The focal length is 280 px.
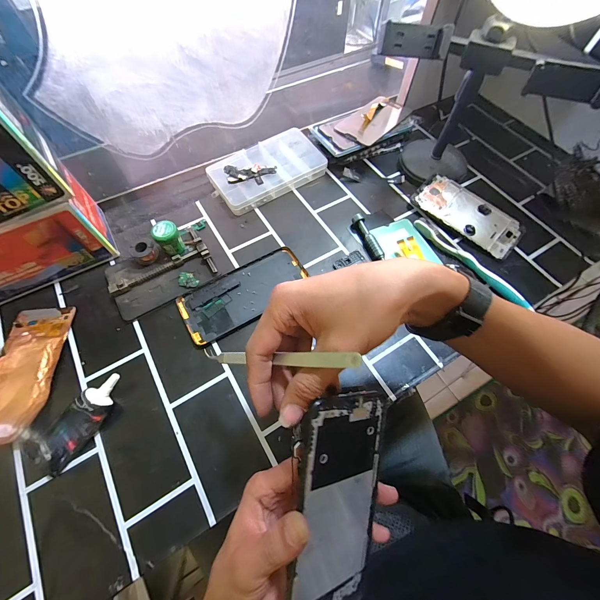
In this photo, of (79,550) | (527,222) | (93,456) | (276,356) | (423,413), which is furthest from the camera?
(423,413)

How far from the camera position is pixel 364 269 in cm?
17.4

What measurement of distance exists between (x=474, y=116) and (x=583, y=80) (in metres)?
0.311

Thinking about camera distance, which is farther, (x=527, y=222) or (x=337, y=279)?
(x=527, y=222)

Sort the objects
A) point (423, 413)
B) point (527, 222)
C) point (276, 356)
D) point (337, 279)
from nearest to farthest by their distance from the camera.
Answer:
point (337, 279), point (276, 356), point (527, 222), point (423, 413)

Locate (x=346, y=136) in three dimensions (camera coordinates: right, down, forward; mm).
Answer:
(75, -263, 453)

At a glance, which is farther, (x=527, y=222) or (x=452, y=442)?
(x=452, y=442)

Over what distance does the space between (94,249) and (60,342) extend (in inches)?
4.67

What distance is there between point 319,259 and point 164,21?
0.324 metres

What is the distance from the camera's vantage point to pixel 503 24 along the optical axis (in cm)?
30.0

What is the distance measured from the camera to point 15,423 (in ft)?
0.934

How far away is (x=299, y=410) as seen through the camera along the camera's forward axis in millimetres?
183

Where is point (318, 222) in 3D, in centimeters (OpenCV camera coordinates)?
(2.7, -11.5, 41.7)

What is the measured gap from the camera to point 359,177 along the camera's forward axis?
45.5cm

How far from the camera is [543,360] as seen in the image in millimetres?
209

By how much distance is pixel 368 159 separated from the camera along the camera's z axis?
472 millimetres

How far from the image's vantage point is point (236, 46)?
0.361 meters

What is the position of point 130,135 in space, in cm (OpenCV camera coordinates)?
(-22.4, -21.6, 37.1)

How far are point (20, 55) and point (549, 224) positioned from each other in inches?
26.46

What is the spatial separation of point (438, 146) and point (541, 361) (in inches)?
14.62

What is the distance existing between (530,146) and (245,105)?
0.494 meters

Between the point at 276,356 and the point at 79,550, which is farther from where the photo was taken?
the point at 79,550

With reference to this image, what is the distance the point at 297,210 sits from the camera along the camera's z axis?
428 mm
